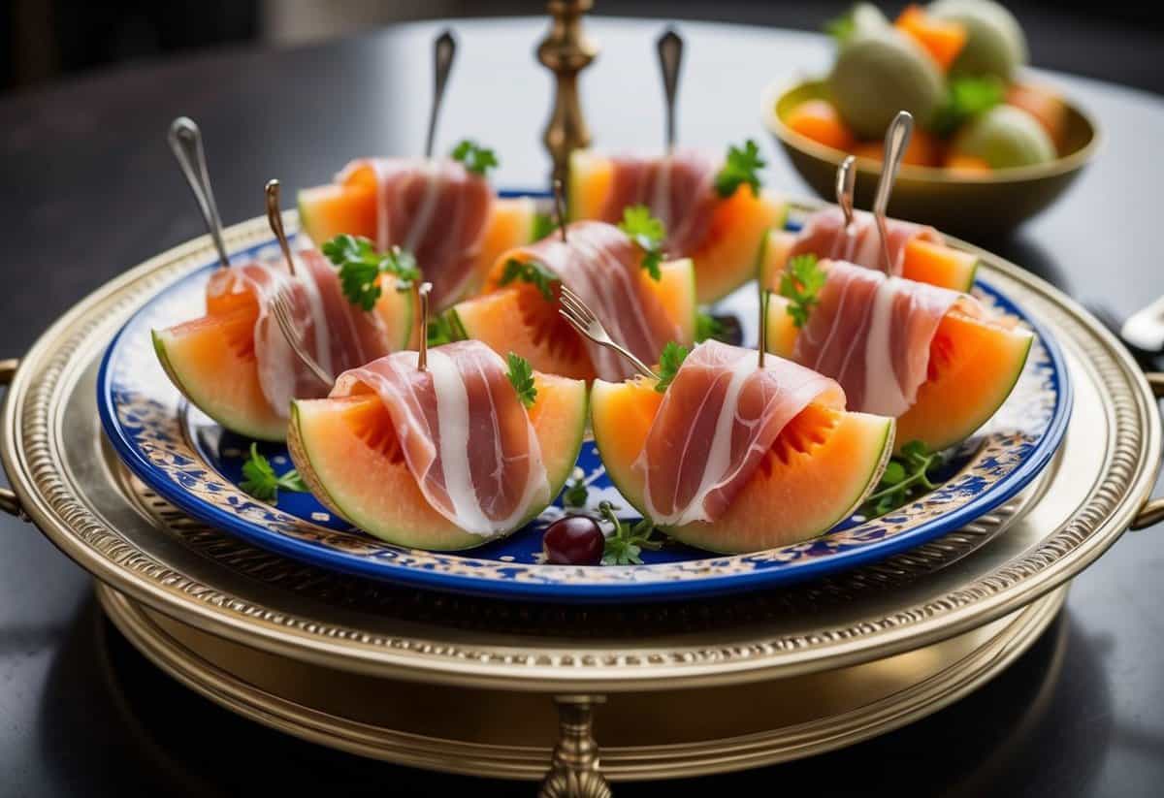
The actual distance between the melon slice at [383, 473] and the brass bowl at [933, 182] is close to 39.4cm.
The platter of prosciutto-wrapped melon at [565, 429] sits 75.4cm from the camera.
From the viewpoint of this photo, the melon slice at [383, 473] is 72.2cm away.
Along the camera's viewing axis, the prosciutto slice at [461, 434] is 73.4cm out.
